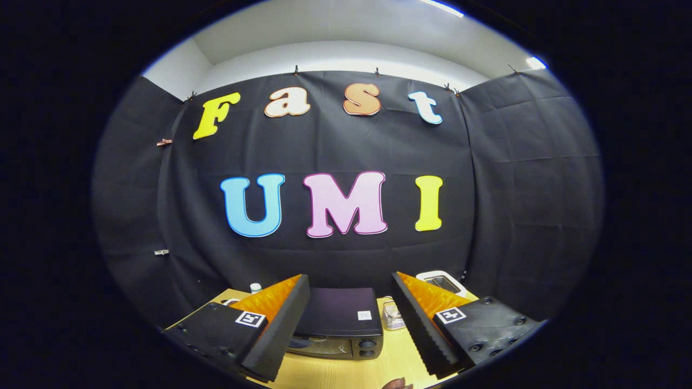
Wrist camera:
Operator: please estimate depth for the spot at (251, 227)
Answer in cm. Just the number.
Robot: 77.8
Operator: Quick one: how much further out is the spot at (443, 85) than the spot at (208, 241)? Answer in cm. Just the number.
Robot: 20.2
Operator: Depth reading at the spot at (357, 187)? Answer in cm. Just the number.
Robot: 82.7
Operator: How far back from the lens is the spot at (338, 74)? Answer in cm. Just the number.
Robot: 80.6
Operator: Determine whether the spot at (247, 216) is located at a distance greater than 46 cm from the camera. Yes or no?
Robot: Yes.
